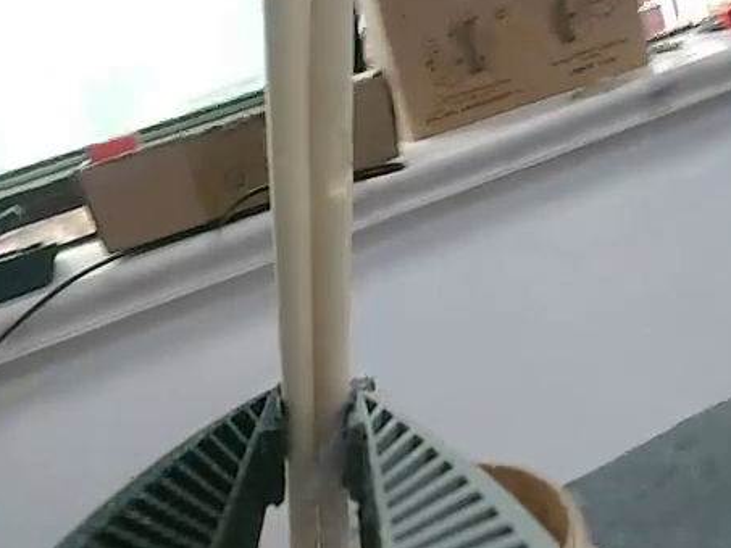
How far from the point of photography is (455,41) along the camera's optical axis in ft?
1.620

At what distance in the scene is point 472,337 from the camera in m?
0.508

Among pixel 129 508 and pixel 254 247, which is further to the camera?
pixel 254 247

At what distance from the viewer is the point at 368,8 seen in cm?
48.3

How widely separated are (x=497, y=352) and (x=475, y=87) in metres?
0.182

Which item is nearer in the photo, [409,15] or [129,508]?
[129,508]

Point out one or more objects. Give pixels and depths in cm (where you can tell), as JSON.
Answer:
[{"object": "large cardboard box", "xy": [509, 8], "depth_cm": 49.9}, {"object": "bright window", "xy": [25, 24]}, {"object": "broad white ledge", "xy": [534, 142], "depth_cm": 46.3}]

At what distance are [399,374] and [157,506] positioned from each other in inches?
15.80

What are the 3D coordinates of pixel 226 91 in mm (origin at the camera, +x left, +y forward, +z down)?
(141, 740, -186)

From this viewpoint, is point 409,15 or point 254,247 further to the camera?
point 409,15

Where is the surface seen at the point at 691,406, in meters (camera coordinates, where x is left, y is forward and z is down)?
(-0.253, 0.587, 0.104)

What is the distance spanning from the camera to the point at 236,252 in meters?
0.404

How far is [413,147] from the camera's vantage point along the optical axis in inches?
19.19

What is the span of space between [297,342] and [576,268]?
437 millimetres

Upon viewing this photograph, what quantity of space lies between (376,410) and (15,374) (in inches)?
13.63

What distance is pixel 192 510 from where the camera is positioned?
9.7 centimetres

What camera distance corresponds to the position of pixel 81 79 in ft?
2.223

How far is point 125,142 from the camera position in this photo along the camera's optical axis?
1.377 feet
